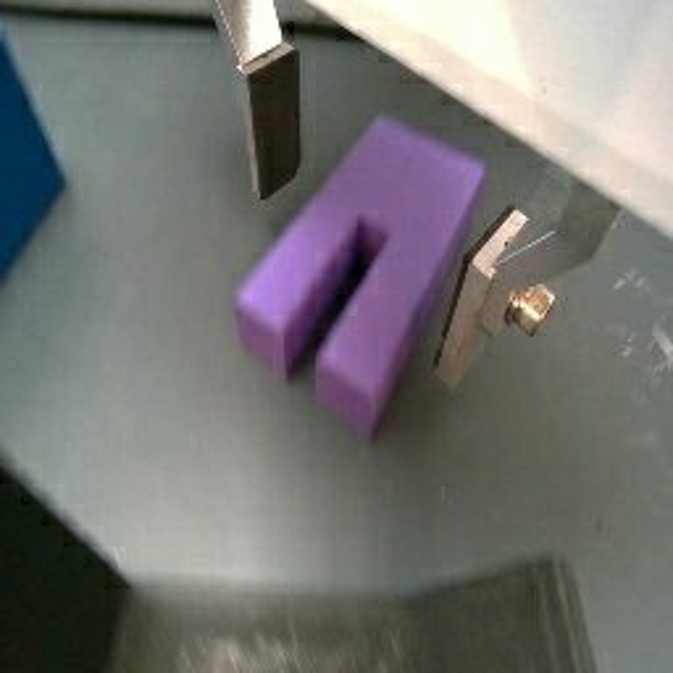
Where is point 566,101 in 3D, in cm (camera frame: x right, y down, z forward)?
(3.6, -2.7, 6.1)

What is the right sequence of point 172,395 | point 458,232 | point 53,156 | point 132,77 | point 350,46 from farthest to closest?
1. point 350,46
2. point 132,77
3. point 53,156
4. point 458,232
5. point 172,395

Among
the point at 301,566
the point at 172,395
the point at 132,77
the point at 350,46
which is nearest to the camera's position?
the point at 301,566

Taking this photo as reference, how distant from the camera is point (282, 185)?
7.08 inches

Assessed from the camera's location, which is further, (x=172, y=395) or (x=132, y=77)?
(x=132, y=77)

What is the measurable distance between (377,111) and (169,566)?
194mm

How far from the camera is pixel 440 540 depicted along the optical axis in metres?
0.120

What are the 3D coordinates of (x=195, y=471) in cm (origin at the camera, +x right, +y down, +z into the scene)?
(-4.1, 3.1, 12.7)

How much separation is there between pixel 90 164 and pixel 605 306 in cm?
23.5

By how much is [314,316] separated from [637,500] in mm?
112

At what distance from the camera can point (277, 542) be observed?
0.118 meters

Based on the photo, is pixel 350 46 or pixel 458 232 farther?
pixel 350 46

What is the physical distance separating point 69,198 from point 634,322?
244mm

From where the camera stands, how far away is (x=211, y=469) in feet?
0.419

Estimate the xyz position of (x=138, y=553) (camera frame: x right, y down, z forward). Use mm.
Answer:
(-54, 45, 115)

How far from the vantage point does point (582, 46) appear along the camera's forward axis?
5.8 centimetres

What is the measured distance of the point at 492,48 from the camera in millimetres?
66

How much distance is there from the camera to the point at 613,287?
6.69 inches

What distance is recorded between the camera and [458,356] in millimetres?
128

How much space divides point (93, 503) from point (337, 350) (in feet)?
0.263

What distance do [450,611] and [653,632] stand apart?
63 millimetres

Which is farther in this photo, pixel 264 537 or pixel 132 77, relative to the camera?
pixel 132 77

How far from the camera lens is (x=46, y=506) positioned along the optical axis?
72 millimetres
